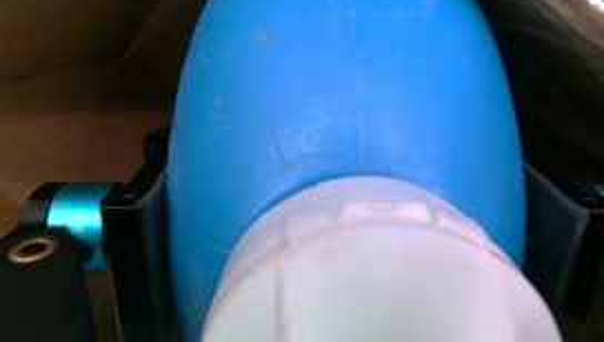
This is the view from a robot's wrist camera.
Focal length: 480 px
Input: Can you tell how far the blue bottle @ 345,69 is from the camera, in centimeters? Leave out the unit.
Output: 7.4
Input: From the camera's point of view, is the spot at pixel 554,214 more than 4 centimetres away? (Y/N)
Output: Y
Input: From the camera's point of view, is the white cap @ 378,314 more than 4 centimetres away? (Y/N)
Output: Y
Input: Is the distance from the camera to the spot at pixel 176,54 smaller than the distance from the camera to the spot at pixel 371,132? (Y/N)
Output: N
Input: closest to cam between the spot at pixel 18,136 and the spot at pixel 598,245?
Output: spot at pixel 598,245
